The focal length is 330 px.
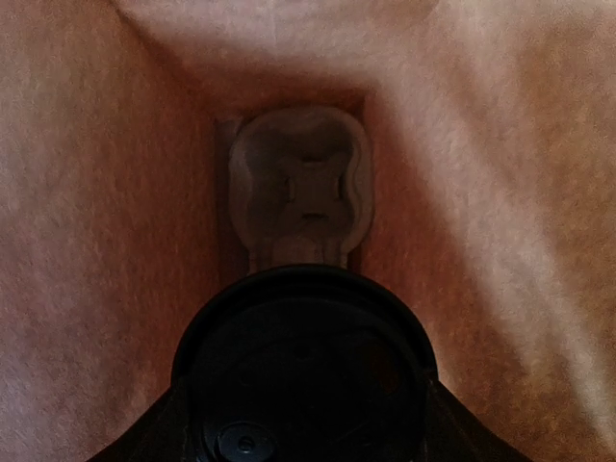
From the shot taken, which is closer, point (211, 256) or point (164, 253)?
point (164, 253)

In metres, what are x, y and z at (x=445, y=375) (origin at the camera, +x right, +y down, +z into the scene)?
(0.063, 0.064, 0.125)

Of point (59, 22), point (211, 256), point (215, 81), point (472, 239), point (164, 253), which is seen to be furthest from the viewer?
point (211, 256)

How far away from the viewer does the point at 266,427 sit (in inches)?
3.04

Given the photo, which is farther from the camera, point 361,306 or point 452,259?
point 452,259

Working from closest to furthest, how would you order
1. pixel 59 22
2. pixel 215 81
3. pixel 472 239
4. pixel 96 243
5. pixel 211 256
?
pixel 59 22 < pixel 96 243 < pixel 472 239 < pixel 215 81 < pixel 211 256

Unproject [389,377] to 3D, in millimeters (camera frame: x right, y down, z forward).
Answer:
(23, 39, 79)

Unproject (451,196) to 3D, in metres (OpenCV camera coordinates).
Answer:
(0.062, -0.013, 0.126)

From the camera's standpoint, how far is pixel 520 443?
7.1cm

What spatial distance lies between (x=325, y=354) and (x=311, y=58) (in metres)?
0.142

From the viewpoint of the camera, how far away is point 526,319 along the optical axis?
8.2cm

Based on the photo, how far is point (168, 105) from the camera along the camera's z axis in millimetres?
153

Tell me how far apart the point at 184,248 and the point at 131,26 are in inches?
4.47

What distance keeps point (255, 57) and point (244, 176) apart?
10.1 centimetres

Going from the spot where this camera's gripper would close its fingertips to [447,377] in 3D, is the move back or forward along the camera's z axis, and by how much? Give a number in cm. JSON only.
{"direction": "forward", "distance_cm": 3.0}

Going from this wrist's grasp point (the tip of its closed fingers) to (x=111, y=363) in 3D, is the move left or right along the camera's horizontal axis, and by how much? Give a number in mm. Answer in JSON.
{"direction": "left", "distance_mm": 63}

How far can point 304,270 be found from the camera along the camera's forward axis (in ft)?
0.294

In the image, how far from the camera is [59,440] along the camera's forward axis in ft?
0.199

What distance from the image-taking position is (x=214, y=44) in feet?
0.445

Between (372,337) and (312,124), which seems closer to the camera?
(372,337)

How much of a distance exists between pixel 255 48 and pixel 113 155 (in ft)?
0.286

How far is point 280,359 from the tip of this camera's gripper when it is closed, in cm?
2.2

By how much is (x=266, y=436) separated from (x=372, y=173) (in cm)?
17.5

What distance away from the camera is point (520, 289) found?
0.086 m

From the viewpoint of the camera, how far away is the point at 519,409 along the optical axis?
0.252 ft

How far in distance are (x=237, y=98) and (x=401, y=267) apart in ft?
0.488

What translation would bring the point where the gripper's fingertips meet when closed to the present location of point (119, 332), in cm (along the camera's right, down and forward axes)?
(-6.3, -1.6, 0.5)
